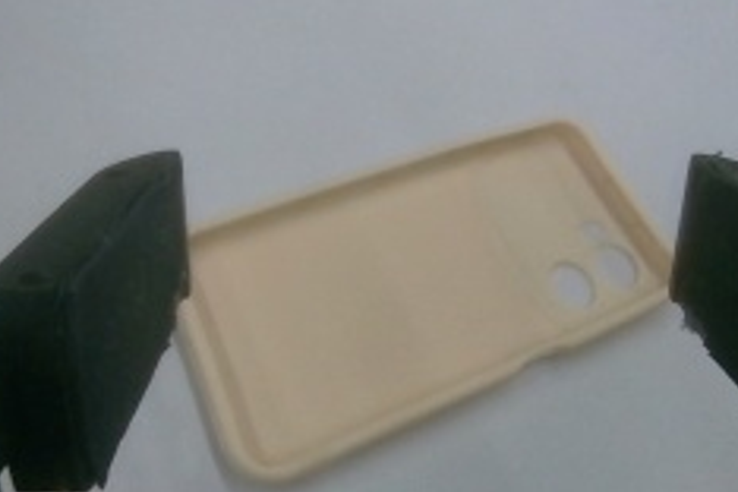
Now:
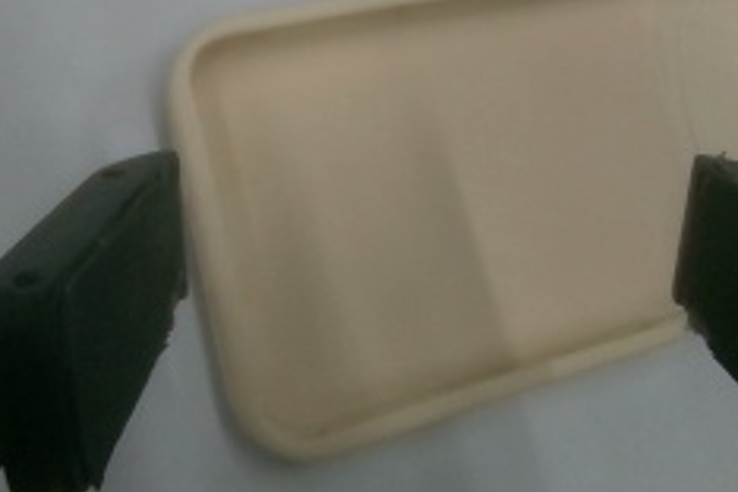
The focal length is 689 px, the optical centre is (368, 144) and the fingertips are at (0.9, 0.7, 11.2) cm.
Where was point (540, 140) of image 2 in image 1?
[412, 260]
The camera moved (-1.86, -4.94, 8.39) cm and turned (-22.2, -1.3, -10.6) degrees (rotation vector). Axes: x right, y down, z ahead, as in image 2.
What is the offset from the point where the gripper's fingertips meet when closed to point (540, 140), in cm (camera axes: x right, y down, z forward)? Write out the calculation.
In image 1: (412, 260)
Lens distortion: small
Corrected for the turn = (412, 260) rotated by (22.2, 1.3, 10.6) degrees = (431, -1)
Shift in y = -1 - 140 = -141 px
Pixels from centre = -1 - 144 = -145 px
Depth = (focal length * move down - pixels from centre * move ahead) / shift = (689 * (-4.94) - (-145) * 8.39) / (-141) = (-3403.66 - (-1216.55)) / (-141) = -2187.11 / (-141) = 15.5 cm
Right of the camera = (x - centre x) * depth / focal length = (540 - 368) * 15.5 / 689 = 3.9 cm
Down from the camera = (y - centre y) * depth / focal length = (140 - 144) * 15.5 / 689 = -0.1 cm
From the fingertips = (right, down, depth) - fingertips = (3.9, -0.1, 15.5) - (0.9, 0.7, 11.2) = (3.0, -0.8, 4.3) cm
Between the fingers? no
